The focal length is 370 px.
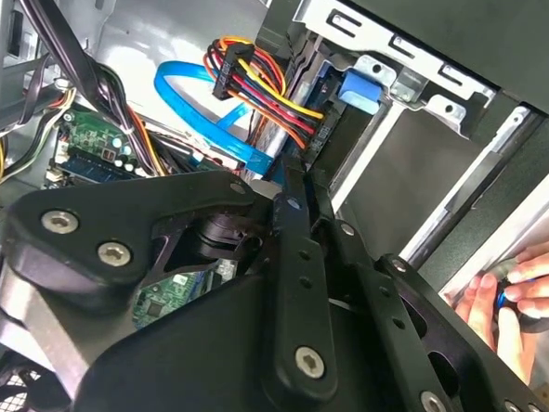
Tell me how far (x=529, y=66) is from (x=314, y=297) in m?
0.120

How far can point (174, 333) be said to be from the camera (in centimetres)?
6.4

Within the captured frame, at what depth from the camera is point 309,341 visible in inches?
2.62

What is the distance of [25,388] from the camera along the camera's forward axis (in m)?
0.330

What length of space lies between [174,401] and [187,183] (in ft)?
0.192

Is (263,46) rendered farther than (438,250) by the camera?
No

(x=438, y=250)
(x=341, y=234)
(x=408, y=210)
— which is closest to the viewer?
(x=341, y=234)

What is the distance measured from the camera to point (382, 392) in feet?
0.233

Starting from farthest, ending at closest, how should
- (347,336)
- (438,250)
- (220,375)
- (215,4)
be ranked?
(215,4) → (438,250) → (347,336) → (220,375)

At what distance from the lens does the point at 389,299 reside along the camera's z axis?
0.091 meters

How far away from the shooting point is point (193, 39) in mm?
284

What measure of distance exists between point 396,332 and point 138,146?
221 mm

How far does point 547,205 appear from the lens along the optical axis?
35.9 centimetres

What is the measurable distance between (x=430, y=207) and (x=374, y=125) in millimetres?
65

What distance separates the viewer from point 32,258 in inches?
2.48

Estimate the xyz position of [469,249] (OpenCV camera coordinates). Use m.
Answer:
(0.089, 0.020, 0.168)

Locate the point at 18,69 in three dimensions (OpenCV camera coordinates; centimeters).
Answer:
(-15.0, -8.0, 21.2)

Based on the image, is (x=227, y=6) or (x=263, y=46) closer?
(x=263, y=46)

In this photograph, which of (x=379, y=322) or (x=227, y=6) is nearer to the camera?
(x=379, y=322)

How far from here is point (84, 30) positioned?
0.226 metres

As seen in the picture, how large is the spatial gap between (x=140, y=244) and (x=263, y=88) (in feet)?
0.334

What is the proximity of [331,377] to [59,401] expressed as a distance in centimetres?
36.6

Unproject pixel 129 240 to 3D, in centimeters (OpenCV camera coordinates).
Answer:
(-2.9, 0.7, 7.3)
